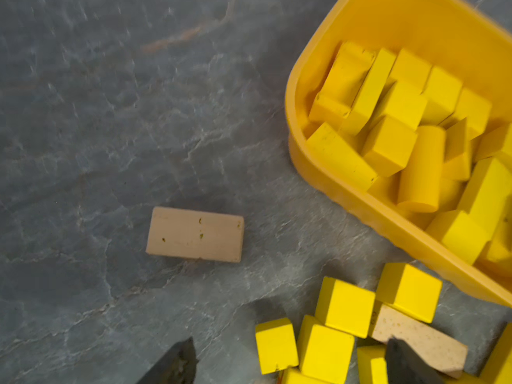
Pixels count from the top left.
Determine how far the end effector tips are from the yellow-orange oval plastic tub at (395,13). (Unit: mm)
=> About 240 millimetres
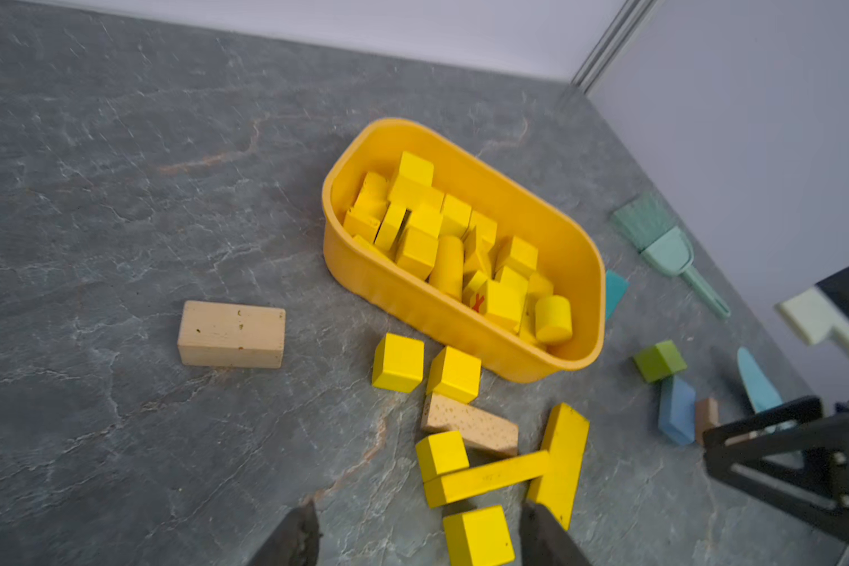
Determine how far the end effector tips are from the yellow block at (478,532). (Unit: mm)
=> About 162 millimetres
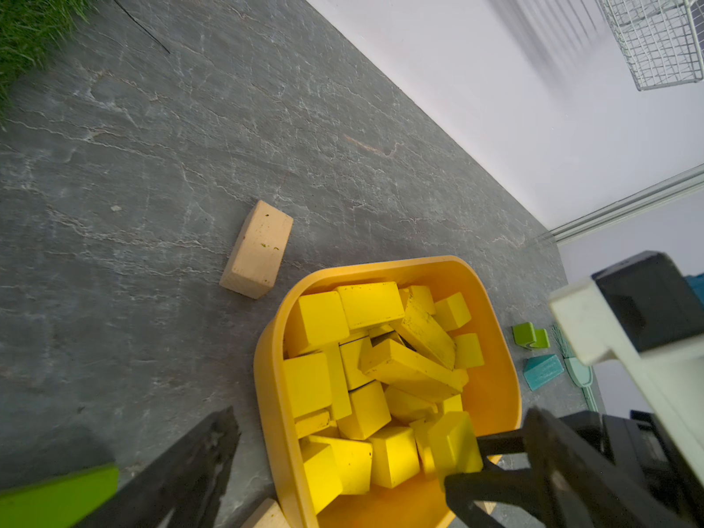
Determine how far the end effector tips are from the yellow block at (316,325). (Unit: mm)
=> About 93 millimetres
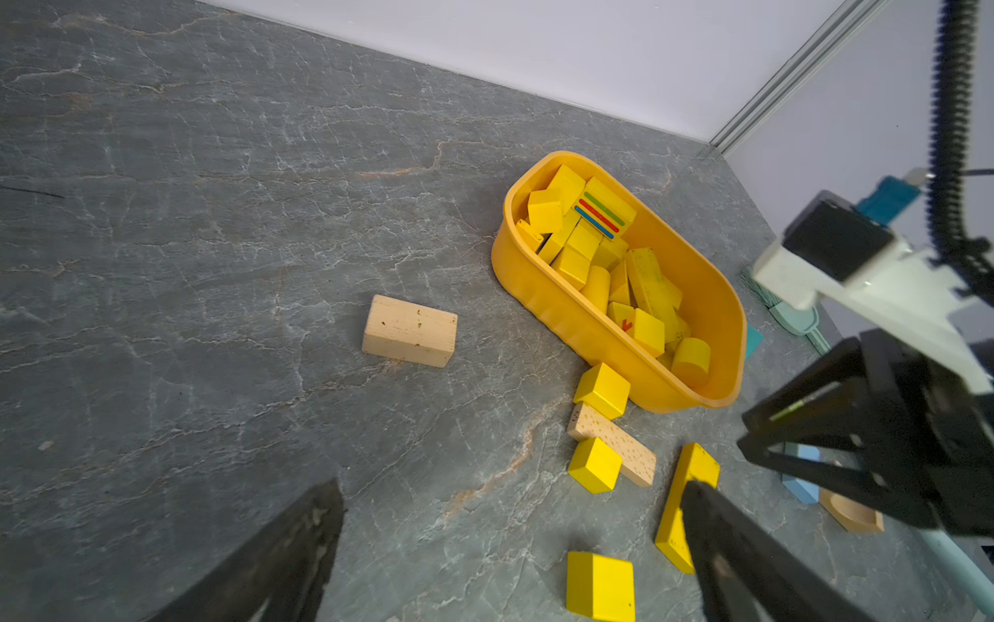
Determine how far the end effector tips are from the yellow cube at (602,390). (Unit: mm)
=> About 196 millimetres
